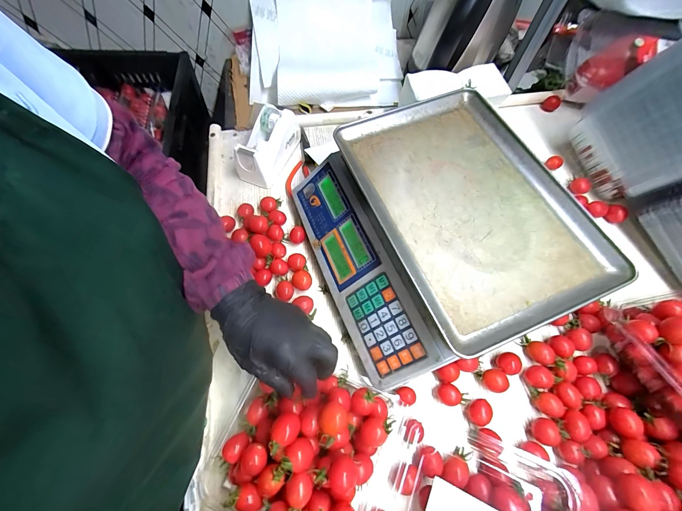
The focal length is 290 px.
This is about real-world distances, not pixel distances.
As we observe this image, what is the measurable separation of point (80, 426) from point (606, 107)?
681 mm

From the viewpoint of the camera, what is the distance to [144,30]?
2.093ft

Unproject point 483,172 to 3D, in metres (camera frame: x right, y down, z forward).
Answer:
(0.188, -0.109, 0.387)

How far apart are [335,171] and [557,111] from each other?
487mm

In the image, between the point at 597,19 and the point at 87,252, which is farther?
the point at 597,19

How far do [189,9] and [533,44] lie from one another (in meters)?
0.704

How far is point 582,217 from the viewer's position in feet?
1.130

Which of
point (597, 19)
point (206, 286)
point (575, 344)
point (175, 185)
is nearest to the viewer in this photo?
point (206, 286)

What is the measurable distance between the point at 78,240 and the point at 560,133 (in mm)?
718

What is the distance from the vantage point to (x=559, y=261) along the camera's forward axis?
0.331m

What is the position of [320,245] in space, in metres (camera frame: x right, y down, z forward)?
(-0.030, -0.015, 0.432)

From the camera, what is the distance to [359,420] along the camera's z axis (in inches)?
12.82

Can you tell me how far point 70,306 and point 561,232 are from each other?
44.8 centimetres

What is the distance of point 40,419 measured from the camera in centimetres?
13.1

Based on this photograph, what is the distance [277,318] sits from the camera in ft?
0.971

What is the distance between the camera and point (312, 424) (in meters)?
0.309

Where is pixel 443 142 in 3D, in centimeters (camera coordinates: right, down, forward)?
(14.1, -15.6, 40.5)

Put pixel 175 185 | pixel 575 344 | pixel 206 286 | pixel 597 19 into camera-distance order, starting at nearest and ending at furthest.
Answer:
pixel 206 286 < pixel 175 185 < pixel 575 344 < pixel 597 19

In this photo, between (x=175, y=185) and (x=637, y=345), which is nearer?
(x=175, y=185)

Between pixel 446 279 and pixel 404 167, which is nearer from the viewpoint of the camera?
pixel 446 279

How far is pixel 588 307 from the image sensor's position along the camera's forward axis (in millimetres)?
403

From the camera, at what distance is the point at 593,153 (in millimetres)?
486

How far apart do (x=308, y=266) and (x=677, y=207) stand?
1.706 feet
